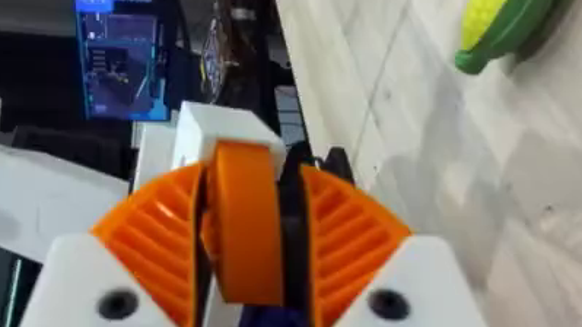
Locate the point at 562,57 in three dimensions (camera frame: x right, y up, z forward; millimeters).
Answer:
(118, 46, 245)

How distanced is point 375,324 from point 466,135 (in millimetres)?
211

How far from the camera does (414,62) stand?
370 millimetres

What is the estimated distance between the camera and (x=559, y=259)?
24.1cm

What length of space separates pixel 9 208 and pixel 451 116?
25.8cm

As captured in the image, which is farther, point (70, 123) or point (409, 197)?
point (70, 123)

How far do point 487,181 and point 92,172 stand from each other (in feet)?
0.696

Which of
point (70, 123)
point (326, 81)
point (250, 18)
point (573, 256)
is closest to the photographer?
point (573, 256)

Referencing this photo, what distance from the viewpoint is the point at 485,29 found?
25.4 cm

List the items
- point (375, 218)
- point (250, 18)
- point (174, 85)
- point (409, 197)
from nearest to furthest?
point (375, 218) < point (409, 197) < point (250, 18) < point (174, 85)

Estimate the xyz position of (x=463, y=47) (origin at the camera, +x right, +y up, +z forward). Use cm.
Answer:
(8.4, 5.7, 27.2)

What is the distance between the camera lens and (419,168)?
0.357m

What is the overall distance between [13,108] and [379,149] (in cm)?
252.4

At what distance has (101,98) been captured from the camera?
1.916 metres

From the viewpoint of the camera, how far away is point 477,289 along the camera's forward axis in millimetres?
294

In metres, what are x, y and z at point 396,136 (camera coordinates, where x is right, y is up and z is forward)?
(0.074, 0.019, 0.390)

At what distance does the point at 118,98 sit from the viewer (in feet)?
6.311

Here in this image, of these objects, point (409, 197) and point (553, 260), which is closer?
point (553, 260)

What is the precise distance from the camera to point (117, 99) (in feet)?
6.326

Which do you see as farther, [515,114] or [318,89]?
[318,89]

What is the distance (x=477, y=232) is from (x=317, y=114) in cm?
28.7

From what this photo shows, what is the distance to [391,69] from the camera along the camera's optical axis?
403mm

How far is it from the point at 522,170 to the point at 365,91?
19.6 cm
